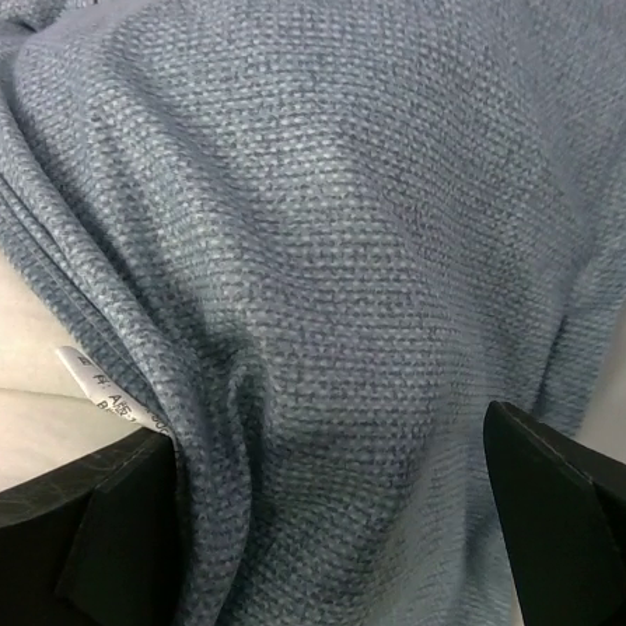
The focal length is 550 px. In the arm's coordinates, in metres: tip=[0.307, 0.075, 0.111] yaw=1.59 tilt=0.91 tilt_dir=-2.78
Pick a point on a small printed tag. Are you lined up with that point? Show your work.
Small printed tag: pixel (95, 385)
Going straight down, the gripper lands at: (340, 403)
Error right in the image ≈ -0.041 m
Error up in the image ≈ 0.008 m
Image right, in the arm's axes = (cos(yaw), sin(yaw)) = (cos(1.59), sin(1.59)) = (-0.019, 1.000)
Image up, in the arm's axes = (-sin(yaw), cos(yaw)) = (-1.000, -0.019)
Move = error right · image right + error up · image up = -0.041 · (-0.019, 1.000) + 0.008 · (-1.000, -0.019) = (-0.007, -0.041) m
New position = tip + move = (0.307, 0.075) + (-0.007, -0.041) = (0.300, 0.034) m
Distance to move = √((-0.007)² + (-0.041)²) = 0.042 m
Lined up (within 0.02 m)? 0.042 ≥ 0.02, so no
